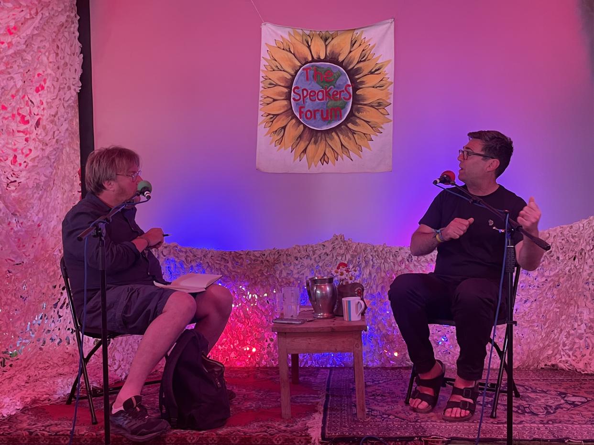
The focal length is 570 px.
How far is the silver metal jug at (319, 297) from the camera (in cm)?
285.5
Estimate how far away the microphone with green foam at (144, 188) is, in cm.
234.4
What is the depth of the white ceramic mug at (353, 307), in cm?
270.7
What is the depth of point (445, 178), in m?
2.301
